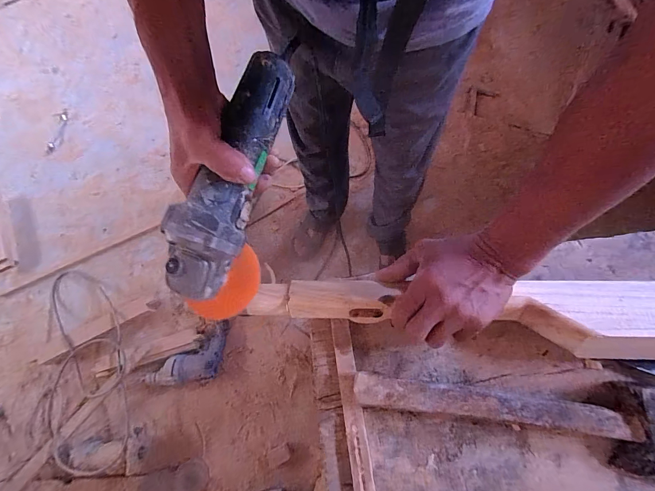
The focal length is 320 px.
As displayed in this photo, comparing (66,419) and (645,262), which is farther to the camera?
(66,419)

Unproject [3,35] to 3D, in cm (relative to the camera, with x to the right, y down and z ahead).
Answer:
(-172.1, -111.9, 179.4)

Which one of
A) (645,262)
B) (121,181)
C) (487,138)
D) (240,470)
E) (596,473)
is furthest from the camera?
(121,181)

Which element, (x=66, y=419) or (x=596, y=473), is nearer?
(x=596, y=473)

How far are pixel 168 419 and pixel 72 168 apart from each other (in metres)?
1.136

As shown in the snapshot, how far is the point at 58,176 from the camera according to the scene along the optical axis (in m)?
1.425

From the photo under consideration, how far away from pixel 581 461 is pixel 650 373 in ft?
0.410

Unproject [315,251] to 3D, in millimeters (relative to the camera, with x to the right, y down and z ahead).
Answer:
(-39, 23, 1153)

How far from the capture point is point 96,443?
97.4cm

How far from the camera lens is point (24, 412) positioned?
1.072m

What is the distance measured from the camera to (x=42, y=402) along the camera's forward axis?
3.525ft

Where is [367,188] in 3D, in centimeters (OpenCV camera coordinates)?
(15.5, -21.6, 120.7)

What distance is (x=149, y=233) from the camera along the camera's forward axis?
1289 mm

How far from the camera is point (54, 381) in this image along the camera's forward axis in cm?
109.8

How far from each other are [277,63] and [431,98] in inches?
12.40

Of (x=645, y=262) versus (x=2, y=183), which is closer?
(x=645, y=262)

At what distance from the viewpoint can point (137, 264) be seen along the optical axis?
122.8 centimetres

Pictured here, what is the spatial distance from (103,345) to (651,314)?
1343 mm

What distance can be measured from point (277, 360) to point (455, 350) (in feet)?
2.592

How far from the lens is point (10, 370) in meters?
1.133

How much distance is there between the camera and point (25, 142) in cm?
152.1

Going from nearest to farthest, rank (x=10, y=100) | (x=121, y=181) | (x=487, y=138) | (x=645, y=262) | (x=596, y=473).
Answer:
1. (x=596, y=473)
2. (x=645, y=262)
3. (x=487, y=138)
4. (x=121, y=181)
5. (x=10, y=100)

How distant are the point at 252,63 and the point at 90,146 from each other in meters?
1.526
